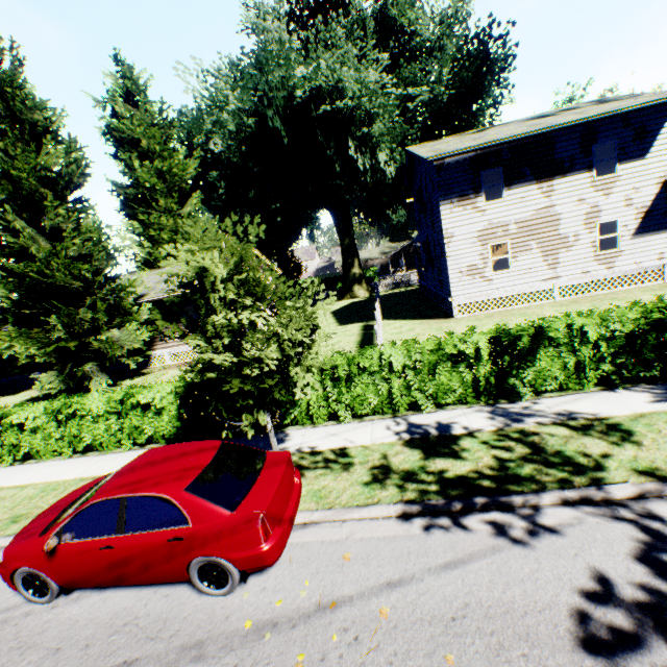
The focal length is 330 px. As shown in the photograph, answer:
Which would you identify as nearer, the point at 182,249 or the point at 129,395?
the point at 182,249

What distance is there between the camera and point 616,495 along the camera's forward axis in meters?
4.93

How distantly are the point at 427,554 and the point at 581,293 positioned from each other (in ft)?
61.6

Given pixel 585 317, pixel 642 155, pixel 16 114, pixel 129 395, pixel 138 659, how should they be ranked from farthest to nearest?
1. pixel 16 114
2. pixel 642 155
3. pixel 129 395
4. pixel 585 317
5. pixel 138 659

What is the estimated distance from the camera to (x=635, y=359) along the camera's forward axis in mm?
7504

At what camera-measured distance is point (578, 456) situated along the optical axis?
580 centimetres

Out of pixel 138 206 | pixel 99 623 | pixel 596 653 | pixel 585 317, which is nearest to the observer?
pixel 596 653

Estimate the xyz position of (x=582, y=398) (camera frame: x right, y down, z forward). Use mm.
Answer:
(5677, 1488, 7617)

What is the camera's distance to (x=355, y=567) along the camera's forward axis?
4.72m

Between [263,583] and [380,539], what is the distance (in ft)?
5.96

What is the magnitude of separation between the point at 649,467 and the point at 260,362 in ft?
21.3

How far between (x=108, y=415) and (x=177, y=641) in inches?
292

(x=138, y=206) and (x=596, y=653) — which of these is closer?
(x=596, y=653)

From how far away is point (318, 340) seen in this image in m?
6.86

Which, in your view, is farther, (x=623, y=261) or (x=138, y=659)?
(x=623, y=261)

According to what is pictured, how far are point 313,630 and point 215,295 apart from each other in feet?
15.5

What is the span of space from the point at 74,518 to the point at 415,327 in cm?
1584

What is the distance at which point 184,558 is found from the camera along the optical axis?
4609 millimetres

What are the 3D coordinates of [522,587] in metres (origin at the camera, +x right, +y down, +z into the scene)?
(2.27, 3.05, 4.01)

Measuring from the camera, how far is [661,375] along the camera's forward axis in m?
8.08

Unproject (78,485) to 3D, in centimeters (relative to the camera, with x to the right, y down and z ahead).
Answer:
(-646, 384, 845)

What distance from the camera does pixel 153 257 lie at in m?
25.4

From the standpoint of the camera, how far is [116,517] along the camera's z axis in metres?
4.83
